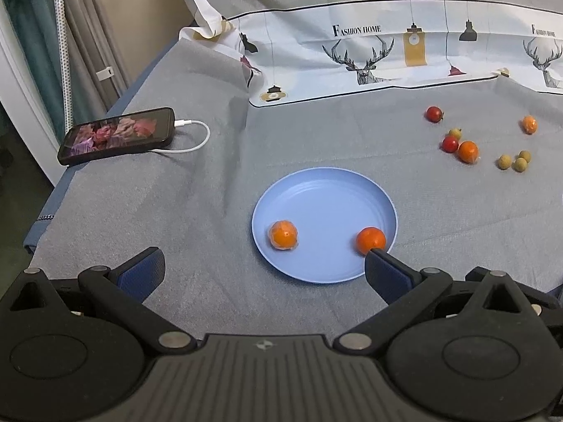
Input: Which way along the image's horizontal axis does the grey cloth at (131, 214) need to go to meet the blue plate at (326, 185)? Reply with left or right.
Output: Right
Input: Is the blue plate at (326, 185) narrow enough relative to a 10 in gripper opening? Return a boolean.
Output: True
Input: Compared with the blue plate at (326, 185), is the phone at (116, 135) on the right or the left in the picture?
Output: Left
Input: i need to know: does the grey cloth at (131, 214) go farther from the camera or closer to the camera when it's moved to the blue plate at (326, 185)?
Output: Farther
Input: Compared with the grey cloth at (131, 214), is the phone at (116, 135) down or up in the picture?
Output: Up
